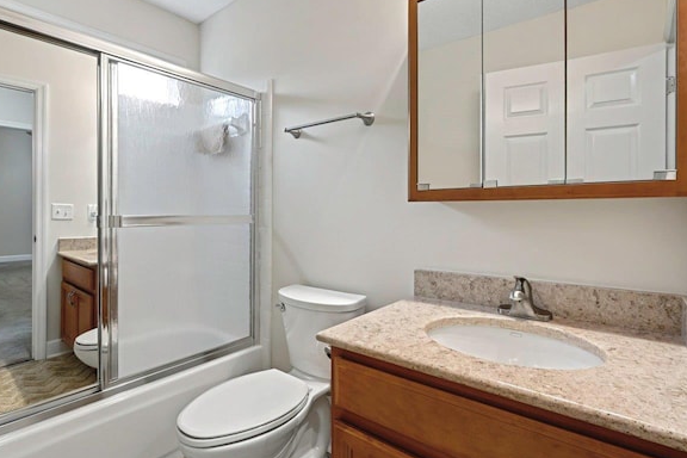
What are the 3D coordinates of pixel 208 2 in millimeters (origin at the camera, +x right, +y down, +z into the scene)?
(-886, -1483, 2276)

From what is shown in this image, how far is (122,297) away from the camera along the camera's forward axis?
5.18ft

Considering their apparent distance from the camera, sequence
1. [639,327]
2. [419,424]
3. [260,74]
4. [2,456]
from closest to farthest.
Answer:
[419,424] < [639,327] < [2,456] < [260,74]

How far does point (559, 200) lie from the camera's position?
114 centimetres

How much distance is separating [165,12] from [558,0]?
242 centimetres

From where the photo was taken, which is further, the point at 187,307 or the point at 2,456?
the point at 187,307

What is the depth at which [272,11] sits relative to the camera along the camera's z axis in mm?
2015

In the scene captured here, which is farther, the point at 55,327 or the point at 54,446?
the point at 55,327

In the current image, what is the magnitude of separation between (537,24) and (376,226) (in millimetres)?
941

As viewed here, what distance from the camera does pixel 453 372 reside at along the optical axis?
0.75 metres

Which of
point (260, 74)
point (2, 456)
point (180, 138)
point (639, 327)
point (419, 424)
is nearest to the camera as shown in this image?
point (419, 424)

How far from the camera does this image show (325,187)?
1798 mm

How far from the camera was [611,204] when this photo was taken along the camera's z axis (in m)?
1.06

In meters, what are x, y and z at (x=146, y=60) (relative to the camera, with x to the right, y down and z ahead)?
(-0.89, -0.76, 1.58)

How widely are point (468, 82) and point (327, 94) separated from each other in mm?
756

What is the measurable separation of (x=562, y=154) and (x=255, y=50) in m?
1.83

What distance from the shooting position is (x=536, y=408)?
0.68 meters

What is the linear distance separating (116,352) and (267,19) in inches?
75.4

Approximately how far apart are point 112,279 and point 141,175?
0.47 metres

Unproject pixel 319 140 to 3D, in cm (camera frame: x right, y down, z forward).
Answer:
(-13, -46, 182)

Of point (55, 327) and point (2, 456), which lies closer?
point (2, 456)

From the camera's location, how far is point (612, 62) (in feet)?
3.26

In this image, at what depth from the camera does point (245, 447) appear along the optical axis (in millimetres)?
1165
